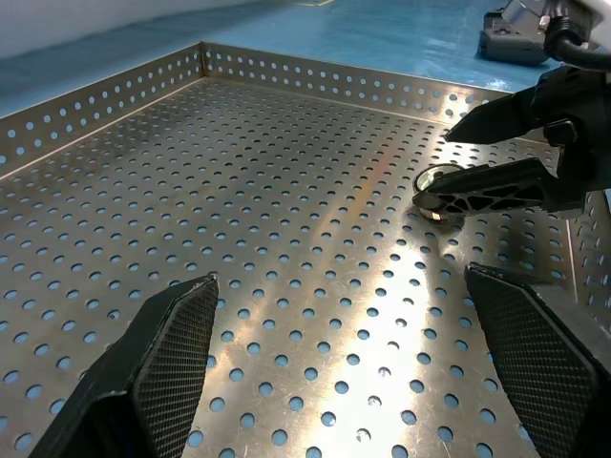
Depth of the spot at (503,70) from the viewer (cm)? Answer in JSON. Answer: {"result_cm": 49}
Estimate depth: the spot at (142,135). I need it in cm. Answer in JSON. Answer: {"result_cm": 34}
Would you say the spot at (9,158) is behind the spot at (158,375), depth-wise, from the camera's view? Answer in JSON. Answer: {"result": true}
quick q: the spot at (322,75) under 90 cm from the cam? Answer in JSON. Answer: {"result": true}
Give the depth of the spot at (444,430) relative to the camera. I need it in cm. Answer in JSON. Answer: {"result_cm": 15}
